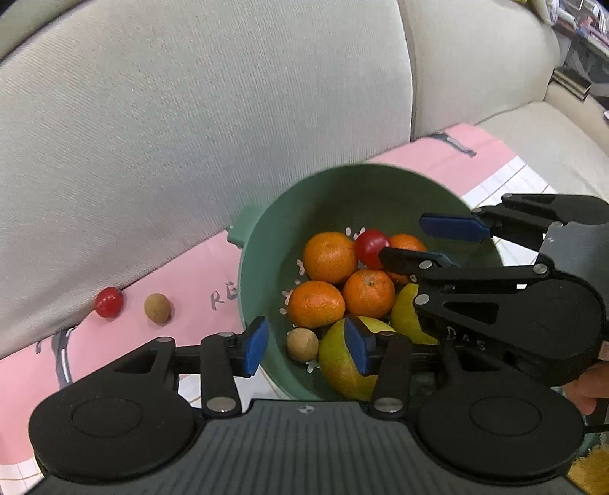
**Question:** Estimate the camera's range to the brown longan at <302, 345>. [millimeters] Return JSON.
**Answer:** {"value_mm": 194}

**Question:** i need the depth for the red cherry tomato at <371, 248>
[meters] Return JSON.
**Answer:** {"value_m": 0.216}

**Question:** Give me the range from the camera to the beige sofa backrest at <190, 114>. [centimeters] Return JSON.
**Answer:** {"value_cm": 21.4}

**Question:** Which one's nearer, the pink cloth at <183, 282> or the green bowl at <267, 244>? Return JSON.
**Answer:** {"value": "green bowl"}

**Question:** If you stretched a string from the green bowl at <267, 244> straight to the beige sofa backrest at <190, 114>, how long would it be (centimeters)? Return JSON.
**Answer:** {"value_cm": 13.6}

